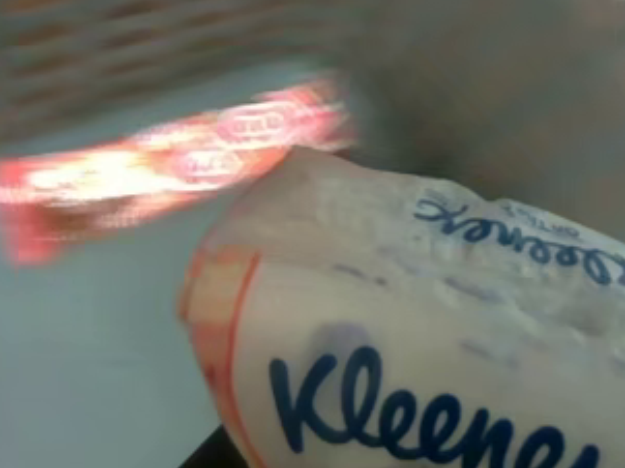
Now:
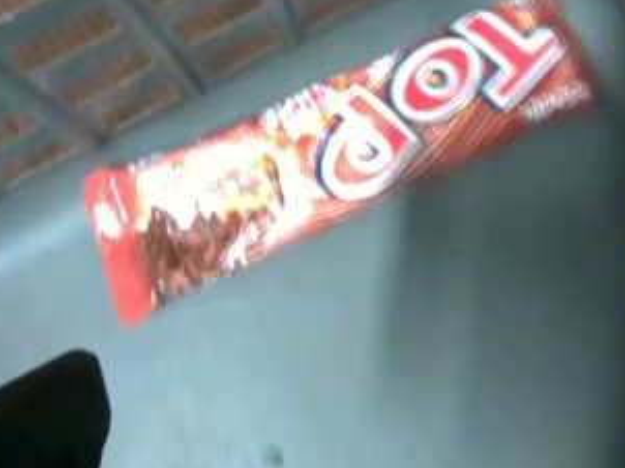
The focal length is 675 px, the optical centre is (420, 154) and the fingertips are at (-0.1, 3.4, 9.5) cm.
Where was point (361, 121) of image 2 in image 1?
[202, 145]
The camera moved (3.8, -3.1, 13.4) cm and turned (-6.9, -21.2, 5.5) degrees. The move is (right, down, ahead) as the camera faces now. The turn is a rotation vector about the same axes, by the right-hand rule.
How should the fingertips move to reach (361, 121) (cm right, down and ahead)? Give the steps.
Same point in image 1: (202, 145)
Lens distortion: small
Without the rotation = (202, 145) rotated by (6.9, 21.2, -5.5) degrees = (454, 73)
Disparity in x = 454 - 361 = 93 px
Pixels from centre = 454 - 420 = 34 px
Depth = (focal length · move right - pixels from centre · move ahead) / disparity = (675 · 3.8 - 34 · 13.4) / 93 = (2565 - 455.6) / 93 = 2109.4 / 93 = 22.7 cm
Right of the camera = (x - centre x) · depth / focal length = (361 - 420) · 22.7 / 675 = -2.0 cm
Down from the camera = (y - centre y) · depth / focal length = (121 - 154) · 22.7 / 675 = -1.1 cm
Offset = (right, down, depth) - fingertips = (-2.0, -1.1, 22.7) - (-0.1, 3.4, 9.5) = (-1.9, -4.5, 13.2) cm
Between the fingers? no
